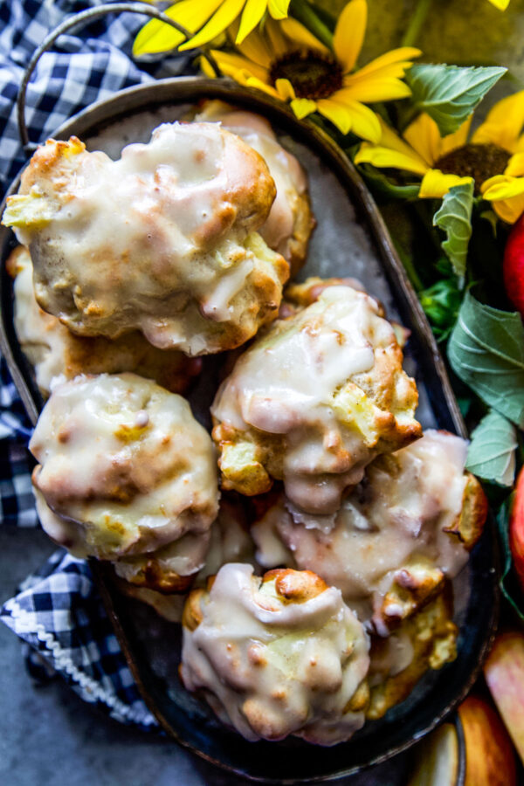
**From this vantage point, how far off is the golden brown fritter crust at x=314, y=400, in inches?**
16.8 in

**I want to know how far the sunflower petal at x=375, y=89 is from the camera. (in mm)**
489 mm

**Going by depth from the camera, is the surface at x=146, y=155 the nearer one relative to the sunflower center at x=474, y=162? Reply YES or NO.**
YES

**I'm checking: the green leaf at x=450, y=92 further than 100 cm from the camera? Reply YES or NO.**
NO

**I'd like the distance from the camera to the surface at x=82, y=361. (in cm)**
44.9 cm

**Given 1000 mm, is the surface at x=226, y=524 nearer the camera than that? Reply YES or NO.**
YES

